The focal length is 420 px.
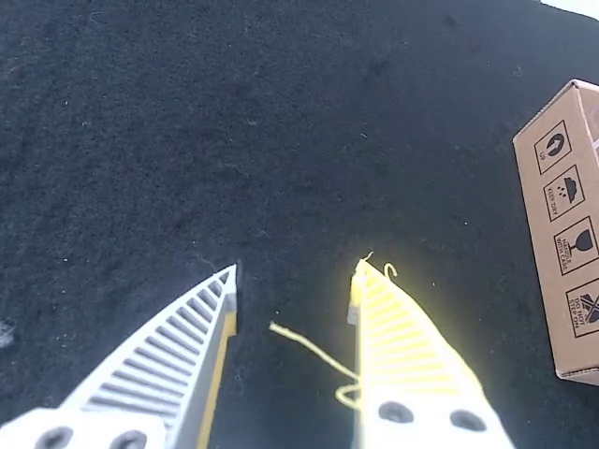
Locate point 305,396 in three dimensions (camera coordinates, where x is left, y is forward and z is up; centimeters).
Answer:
(-0.7, 17.8, -7.4)

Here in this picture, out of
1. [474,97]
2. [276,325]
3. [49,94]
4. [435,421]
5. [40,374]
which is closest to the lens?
[435,421]

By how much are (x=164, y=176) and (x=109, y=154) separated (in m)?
0.03

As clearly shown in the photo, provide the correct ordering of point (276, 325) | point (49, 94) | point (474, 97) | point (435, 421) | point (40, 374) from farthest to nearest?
point (474, 97) → point (49, 94) → point (276, 325) → point (40, 374) → point (435, 421)

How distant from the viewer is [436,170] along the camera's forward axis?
25.6cm

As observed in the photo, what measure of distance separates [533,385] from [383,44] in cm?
23.2

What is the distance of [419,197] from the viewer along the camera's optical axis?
0.24 meters

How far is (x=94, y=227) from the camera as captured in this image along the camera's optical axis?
191 mm

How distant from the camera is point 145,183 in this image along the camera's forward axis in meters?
0.21

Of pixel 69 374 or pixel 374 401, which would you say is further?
pixel 69 374

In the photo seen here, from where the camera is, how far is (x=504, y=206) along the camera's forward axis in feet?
0.83

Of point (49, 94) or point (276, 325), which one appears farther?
point (49, 94)

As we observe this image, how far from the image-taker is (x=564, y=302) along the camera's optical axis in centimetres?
21.0

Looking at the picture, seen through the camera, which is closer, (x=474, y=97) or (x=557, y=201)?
(x=557, y=201)

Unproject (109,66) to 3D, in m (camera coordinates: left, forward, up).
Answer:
(0.100, 0.240, 0.085)

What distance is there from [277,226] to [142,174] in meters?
0.07

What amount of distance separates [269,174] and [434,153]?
107mm

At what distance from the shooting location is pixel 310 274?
0.671 feet

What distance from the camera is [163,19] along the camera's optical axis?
268 mm

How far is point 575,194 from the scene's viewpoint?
217mm

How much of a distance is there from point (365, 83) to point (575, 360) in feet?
0.63

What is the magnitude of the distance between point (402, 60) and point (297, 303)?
197mm

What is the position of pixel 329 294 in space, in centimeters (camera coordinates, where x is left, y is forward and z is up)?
(-1.9, 20.2, -3.6)
